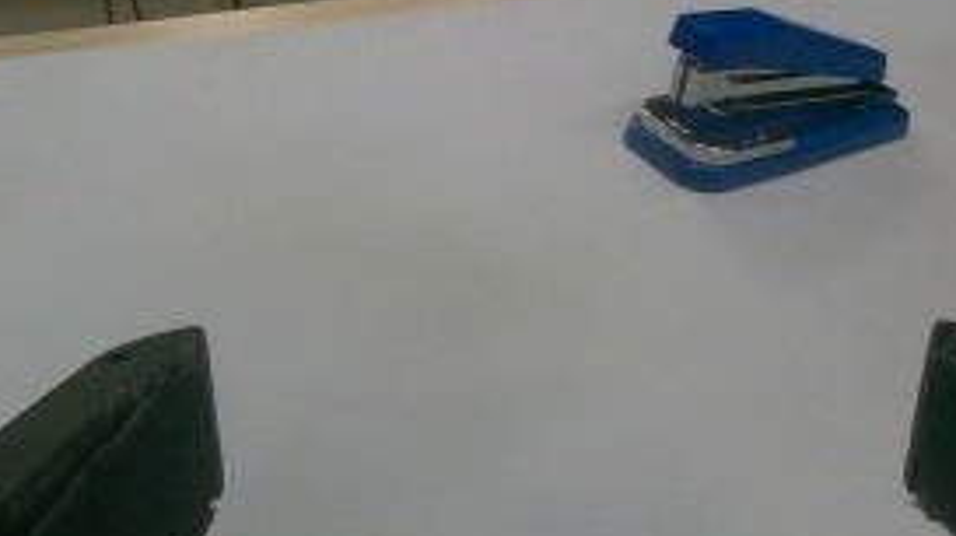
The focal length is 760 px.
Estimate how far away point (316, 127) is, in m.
0.327
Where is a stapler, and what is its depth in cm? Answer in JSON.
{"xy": [779, 103], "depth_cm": 31.4}
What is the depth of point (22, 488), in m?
0.060
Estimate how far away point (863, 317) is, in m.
0.249
